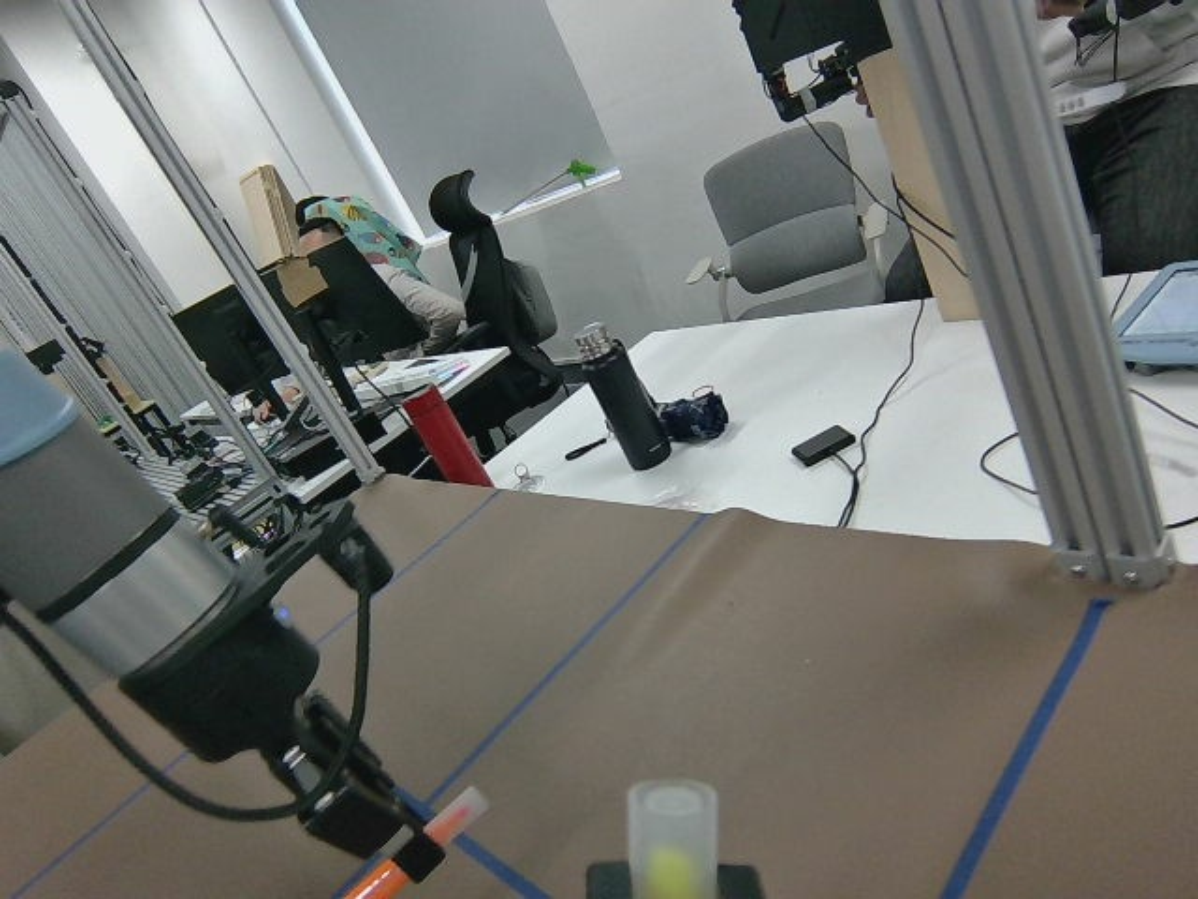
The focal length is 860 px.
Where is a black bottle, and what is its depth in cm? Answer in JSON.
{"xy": [633, 422], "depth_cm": 127.1}
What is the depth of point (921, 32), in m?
0.465
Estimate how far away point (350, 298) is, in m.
2.177
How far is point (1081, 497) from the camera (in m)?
0.557
